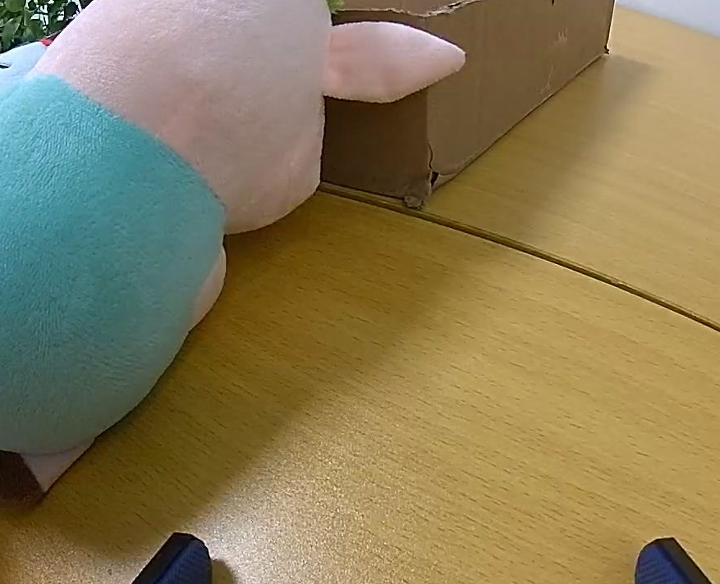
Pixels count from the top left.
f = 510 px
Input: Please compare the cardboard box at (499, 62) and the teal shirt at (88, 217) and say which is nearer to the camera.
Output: the teal shirt
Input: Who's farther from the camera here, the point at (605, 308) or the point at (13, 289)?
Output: the point at (605, 308)
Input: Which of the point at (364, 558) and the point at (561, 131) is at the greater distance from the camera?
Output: the point at (561, 131)
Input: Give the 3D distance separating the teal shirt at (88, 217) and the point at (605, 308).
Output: 15.1cm
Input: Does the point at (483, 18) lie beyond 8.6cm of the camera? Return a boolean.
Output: true
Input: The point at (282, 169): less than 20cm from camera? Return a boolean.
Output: true
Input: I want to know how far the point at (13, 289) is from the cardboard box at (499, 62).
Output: 20.4cm
